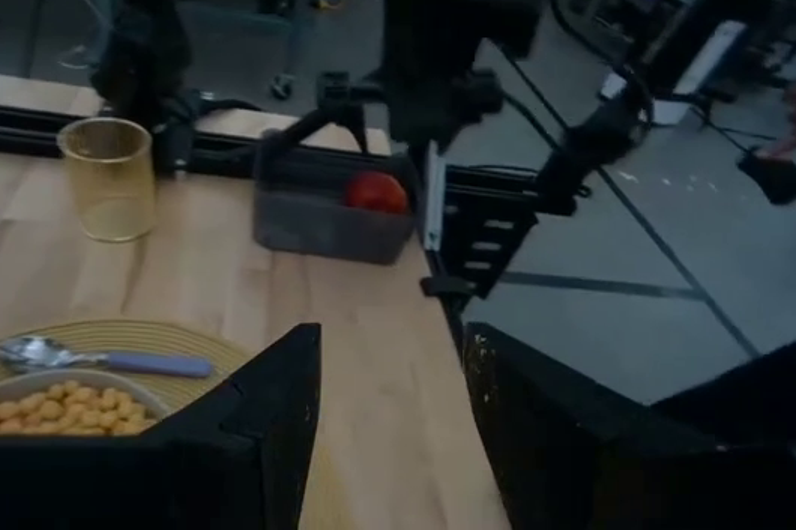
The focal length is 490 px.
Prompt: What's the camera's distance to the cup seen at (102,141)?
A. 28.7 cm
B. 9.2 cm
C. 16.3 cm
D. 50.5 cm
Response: D.

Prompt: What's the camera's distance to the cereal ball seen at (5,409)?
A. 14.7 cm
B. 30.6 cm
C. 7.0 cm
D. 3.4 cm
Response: B.

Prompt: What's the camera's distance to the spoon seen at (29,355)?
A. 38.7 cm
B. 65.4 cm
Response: A.

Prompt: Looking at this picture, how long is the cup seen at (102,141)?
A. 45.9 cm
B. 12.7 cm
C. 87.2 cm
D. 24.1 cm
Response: B.

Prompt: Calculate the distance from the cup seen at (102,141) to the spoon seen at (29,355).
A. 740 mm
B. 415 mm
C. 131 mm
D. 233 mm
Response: D.

